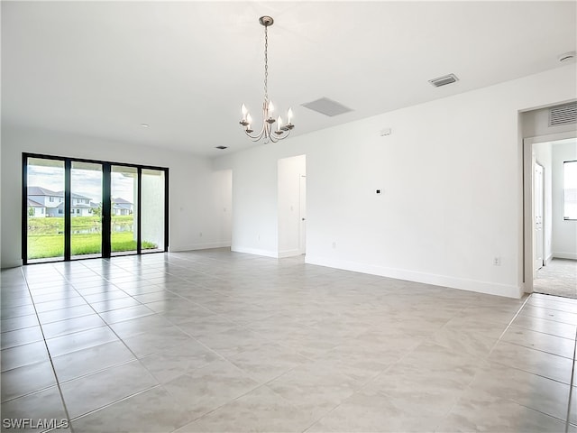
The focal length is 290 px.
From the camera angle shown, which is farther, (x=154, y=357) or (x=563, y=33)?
(x=563, y=33)

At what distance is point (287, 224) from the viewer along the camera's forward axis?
7430 mm

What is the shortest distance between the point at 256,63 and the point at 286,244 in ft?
15.7

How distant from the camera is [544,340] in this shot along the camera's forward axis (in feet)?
8.46

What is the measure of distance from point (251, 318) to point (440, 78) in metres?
3.85

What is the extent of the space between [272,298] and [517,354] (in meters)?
2.56

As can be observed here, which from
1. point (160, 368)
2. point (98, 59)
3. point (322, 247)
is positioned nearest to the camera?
point (160, 368)

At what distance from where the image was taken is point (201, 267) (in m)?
5.95

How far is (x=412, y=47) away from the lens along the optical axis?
3055 millimetres

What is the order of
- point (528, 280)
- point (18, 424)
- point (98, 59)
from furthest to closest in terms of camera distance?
point (528, 280) > point (98, 59) > point (18, 424)

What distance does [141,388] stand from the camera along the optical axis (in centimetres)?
184

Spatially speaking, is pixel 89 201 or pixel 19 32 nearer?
pixel 19 32

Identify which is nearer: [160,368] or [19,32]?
[160,368]

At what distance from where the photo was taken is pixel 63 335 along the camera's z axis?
2.66 m

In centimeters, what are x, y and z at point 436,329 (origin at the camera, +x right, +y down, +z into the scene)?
(145, 110, 279)

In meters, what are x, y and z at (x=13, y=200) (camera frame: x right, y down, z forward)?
(-5.83, -0.34, 6.07)

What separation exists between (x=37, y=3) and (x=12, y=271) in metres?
5.38

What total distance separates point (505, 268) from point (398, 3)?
11.7 feet

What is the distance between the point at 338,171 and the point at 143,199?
5484 millimetres

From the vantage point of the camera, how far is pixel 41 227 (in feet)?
21.0

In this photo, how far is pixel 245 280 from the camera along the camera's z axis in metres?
4.85

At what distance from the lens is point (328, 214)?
6.08 metres

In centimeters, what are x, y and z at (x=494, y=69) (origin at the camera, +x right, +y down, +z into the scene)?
(257, -183, 356)
